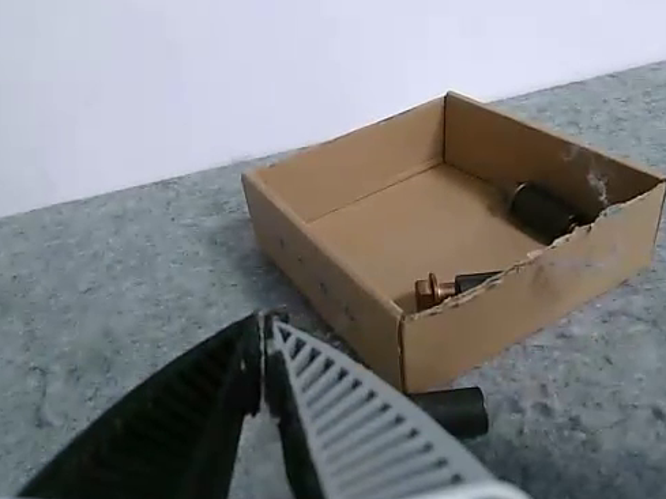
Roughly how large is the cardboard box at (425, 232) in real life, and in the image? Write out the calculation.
Physical size ≈ 15.9 cm
Edge pixels: (309, 299), (580, 144)
Size in the image = √((580 − 309)² + (299 − 144)²) = 312 px
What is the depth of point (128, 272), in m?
0.374
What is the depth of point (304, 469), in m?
0.095
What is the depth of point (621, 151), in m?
0.395
